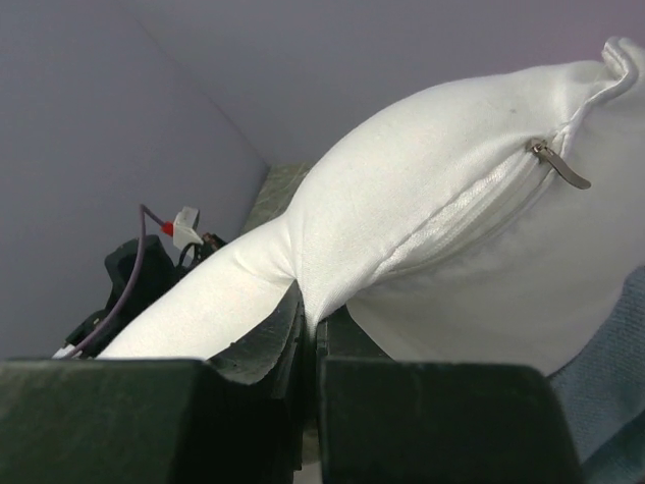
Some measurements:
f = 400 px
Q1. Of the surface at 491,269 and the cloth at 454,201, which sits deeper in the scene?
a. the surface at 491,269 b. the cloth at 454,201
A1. a. the surface at 491,269

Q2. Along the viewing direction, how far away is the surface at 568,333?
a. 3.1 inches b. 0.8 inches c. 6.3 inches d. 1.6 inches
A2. c. 6.3 inches

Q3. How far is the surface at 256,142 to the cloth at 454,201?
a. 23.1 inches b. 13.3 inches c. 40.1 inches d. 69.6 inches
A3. c. 40.1 inches

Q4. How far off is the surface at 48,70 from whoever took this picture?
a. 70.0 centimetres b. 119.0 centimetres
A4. a. 70.0 centimetres

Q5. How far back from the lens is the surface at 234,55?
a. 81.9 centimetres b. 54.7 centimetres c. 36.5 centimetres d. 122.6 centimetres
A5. a. 81.9 centimetres

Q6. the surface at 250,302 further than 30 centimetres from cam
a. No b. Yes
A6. a. No

